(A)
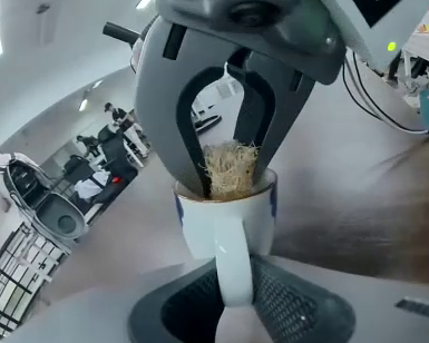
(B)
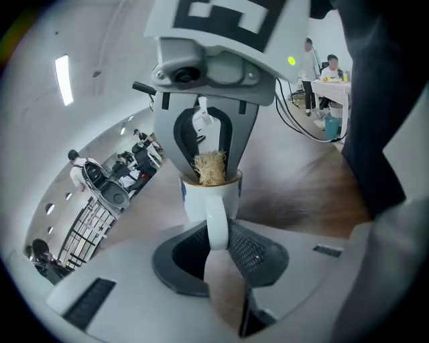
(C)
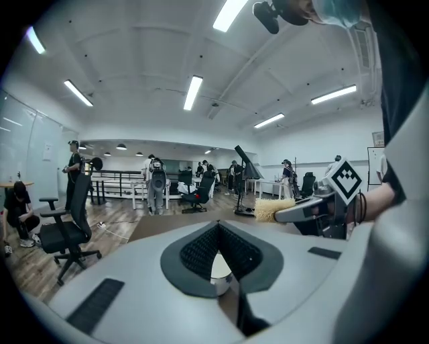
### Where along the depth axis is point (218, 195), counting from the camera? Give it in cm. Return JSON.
{"estimate_cm": 454.6}

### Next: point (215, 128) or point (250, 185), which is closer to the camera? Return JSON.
{"estimate": "point (215, 128)"}

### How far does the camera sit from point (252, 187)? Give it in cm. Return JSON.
{"estimate_cm": 523.1}

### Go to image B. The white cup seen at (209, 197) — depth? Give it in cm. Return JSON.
{"estimate_cm": 11.1}

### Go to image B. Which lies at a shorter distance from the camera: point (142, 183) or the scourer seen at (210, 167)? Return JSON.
{"estimate": "scourer seen at (210, 167)"}

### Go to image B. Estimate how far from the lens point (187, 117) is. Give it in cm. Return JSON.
{"estimate_cm": 9.4}

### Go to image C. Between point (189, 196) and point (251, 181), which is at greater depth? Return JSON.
{"estimate": "point (251, 181)"}

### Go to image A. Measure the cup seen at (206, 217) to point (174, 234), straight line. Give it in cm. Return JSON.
{"estimate_cm": 19.5}

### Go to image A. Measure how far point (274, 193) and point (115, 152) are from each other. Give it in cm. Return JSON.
{"estimate_cm": 234.4}

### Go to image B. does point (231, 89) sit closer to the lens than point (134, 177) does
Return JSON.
{"estimate": true}

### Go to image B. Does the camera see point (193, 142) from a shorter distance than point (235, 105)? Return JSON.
{"estimate": false}

